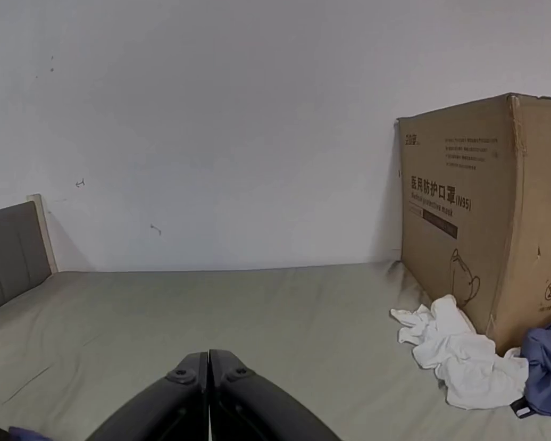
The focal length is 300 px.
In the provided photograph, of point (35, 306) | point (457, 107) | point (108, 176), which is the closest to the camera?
point (457, 107)

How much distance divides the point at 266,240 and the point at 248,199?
0.162 metres

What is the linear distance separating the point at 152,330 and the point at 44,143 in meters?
1.014

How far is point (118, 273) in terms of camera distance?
1097 mm

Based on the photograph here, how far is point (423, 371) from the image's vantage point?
50.2 centimetres

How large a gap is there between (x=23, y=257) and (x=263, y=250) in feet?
3.324

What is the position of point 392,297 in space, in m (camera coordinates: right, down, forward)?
(0.335, 0.210, 0.805)

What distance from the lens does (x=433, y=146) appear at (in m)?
0.737

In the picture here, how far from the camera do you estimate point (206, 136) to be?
3.356ft

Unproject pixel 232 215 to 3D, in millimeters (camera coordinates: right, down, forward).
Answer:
(-155, -19, 1082)

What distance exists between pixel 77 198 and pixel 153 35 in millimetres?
753

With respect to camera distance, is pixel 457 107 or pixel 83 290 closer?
pixel 457 107

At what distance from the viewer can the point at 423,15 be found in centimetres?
88.3

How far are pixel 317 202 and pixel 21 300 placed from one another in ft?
3.844

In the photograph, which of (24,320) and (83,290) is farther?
(83,290)

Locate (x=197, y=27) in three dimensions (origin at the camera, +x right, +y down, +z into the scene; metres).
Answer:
(-0.251, -0.703, 0.931)

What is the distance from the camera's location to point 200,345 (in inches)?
25.11

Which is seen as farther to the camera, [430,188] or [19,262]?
[19,262]

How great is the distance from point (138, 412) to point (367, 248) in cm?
109.5

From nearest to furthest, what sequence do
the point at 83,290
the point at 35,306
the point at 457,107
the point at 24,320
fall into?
the point at 457,107 < the point at 24,320 < the point at 35,306 < the point at 83,290

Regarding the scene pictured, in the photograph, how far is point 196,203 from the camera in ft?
3.541

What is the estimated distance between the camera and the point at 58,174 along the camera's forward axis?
1.075 m

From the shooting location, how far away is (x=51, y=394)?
16.51 inches
